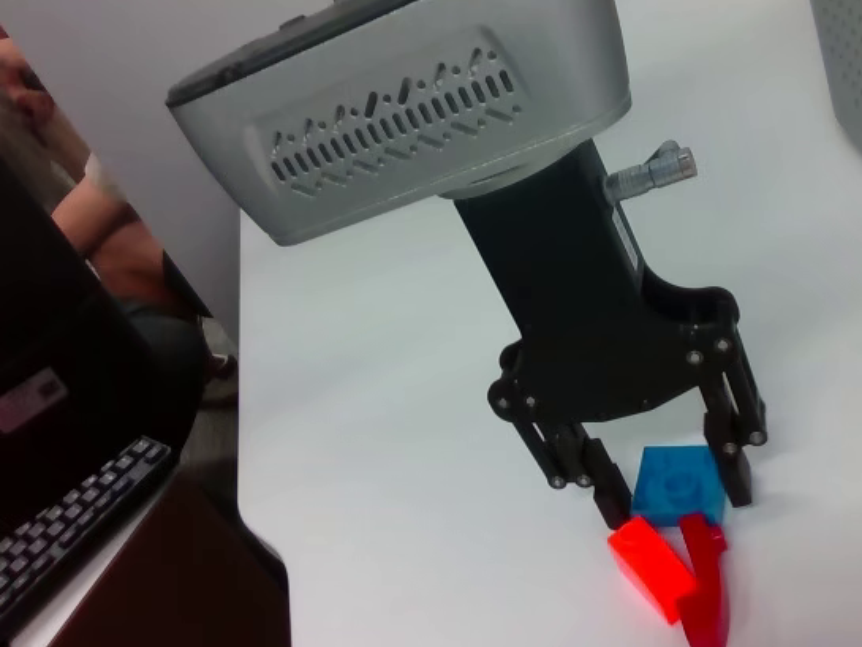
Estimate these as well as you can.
| the blue block at (680, 484) aperture needed | 0.03 metres |
| Euclidean the keyboard at (64, 532)–the blue block at (680, 484) | 0.62 metres |
